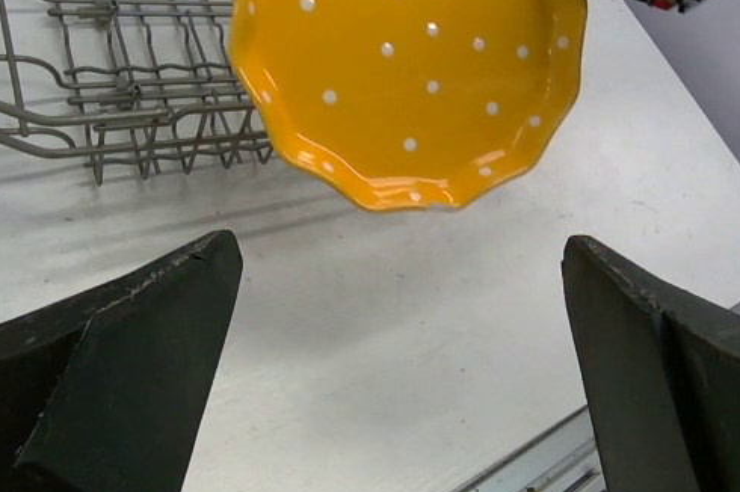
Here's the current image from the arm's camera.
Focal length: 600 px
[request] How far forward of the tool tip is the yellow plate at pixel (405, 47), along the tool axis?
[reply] 173mm more.
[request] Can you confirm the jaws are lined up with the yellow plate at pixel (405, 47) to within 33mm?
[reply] no
